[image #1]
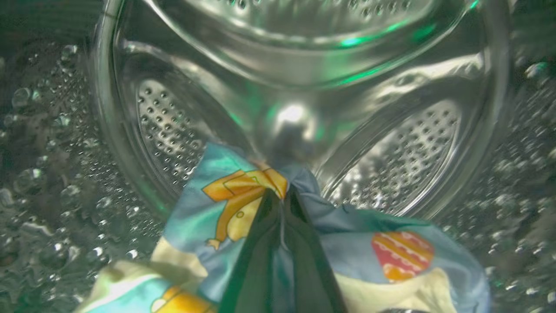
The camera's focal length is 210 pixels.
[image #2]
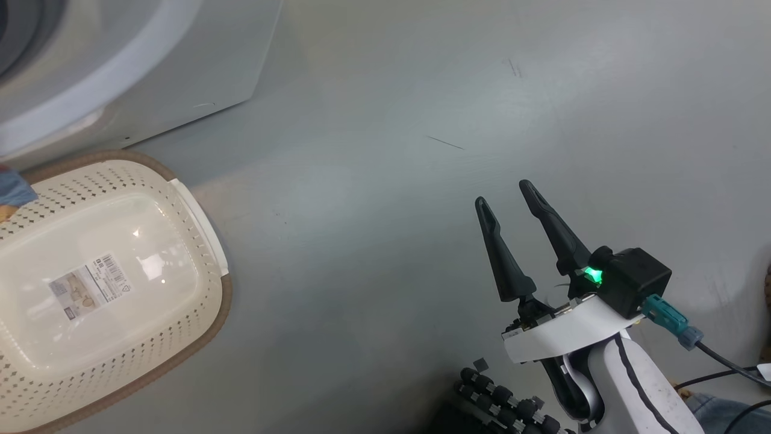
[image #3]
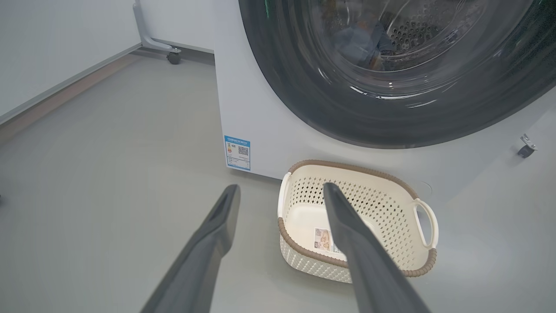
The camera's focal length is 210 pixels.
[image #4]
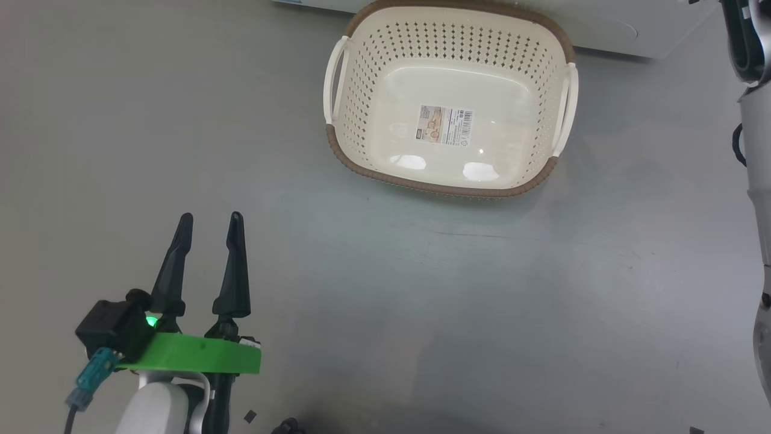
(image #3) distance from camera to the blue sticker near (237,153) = 0.533 m.
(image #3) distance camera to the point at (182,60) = 0.935 m.
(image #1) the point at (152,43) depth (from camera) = 0.238 m.
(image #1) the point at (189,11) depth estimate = 0.220 m.
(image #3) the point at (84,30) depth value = 0.715 m.
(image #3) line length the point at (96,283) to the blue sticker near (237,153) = 0.373 m.
